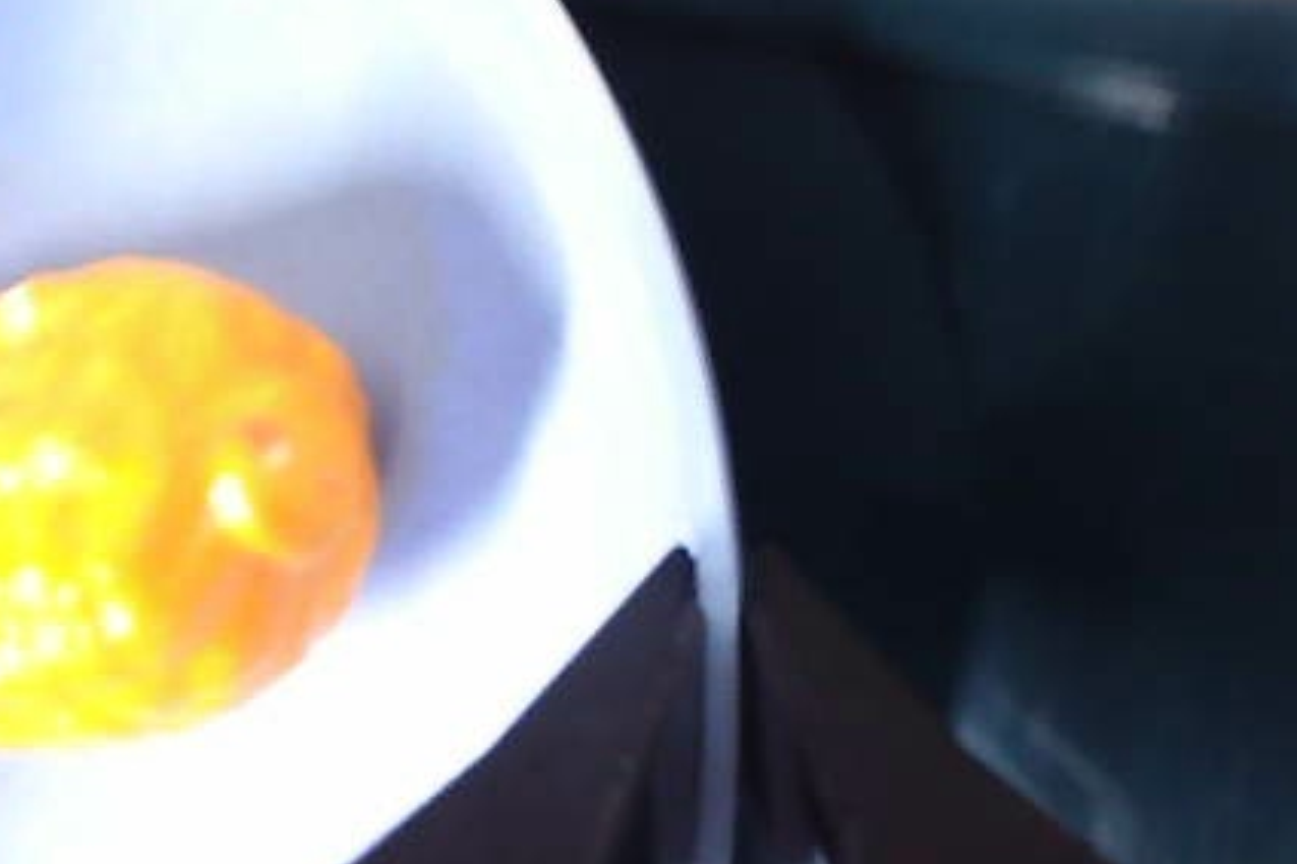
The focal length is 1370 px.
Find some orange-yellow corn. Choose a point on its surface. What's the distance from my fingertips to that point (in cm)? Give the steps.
Where the fingertips would meet: pixel (728, 585), depth ≈ 12.3 cm
Orange-yellow corn: pixel (65, 505), depth ≈ 11.9 cm
Ahead = object depth - fingertip depth = 11.9 - 12.3 = -0.4 cm
Right of the fingertips ≈ -5.7 cm
Down from the fingertips ≈ -0.8 cm
Straight-line distance = √(ahead² + right² + down²) = √((-0.4)² + (-5.7)² + (-0.8)²) = 5.8 cm
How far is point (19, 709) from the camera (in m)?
0.127
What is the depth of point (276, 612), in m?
0.129
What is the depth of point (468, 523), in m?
0.143
